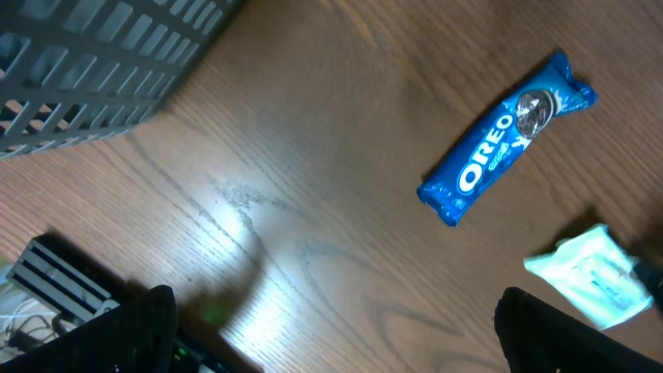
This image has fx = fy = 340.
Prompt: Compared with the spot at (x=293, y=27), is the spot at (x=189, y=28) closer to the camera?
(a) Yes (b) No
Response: (a)

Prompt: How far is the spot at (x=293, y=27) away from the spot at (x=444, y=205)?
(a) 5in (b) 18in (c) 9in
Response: (c)

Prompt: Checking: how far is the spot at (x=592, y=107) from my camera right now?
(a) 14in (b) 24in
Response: (a)

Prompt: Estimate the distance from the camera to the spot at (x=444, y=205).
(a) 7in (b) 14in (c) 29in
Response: (b)

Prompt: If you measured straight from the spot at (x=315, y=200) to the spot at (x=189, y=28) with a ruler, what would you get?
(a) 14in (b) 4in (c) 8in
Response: (c)

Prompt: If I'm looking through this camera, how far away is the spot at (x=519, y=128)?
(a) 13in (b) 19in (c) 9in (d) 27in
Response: (a)

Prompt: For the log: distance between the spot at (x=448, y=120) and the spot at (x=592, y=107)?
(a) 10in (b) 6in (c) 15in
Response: (b)

